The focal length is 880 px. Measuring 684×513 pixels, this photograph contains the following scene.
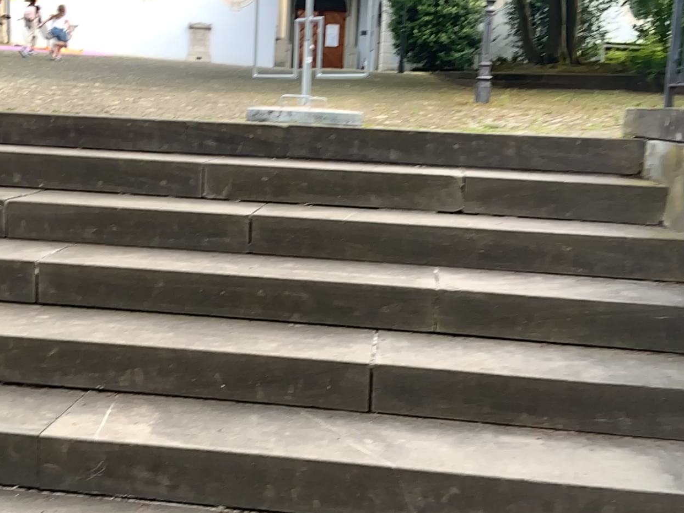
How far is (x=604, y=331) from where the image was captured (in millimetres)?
2655

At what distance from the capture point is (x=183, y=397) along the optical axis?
242cm

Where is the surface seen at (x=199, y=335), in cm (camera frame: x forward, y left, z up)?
(267, 43, -24)

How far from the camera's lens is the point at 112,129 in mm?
3780

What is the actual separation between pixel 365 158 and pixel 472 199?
0.48 meters

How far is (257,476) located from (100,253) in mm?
1108

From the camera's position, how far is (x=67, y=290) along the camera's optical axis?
284 cm

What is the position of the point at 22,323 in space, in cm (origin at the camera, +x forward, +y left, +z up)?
(265, 98, -21)

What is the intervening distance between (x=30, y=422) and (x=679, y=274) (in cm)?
203

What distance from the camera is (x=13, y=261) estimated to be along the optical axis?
2.85 m

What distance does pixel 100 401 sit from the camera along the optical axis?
2371mm

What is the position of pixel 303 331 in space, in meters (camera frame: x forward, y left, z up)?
(2.68, 0.12, -0.23)

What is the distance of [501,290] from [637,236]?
2.01ft

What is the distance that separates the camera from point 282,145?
3652 millimetres

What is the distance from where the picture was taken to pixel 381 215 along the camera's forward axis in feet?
10.7

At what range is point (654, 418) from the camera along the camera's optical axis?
7.66ft

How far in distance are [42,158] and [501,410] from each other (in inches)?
85.9

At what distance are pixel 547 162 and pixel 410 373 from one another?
1.34 metres
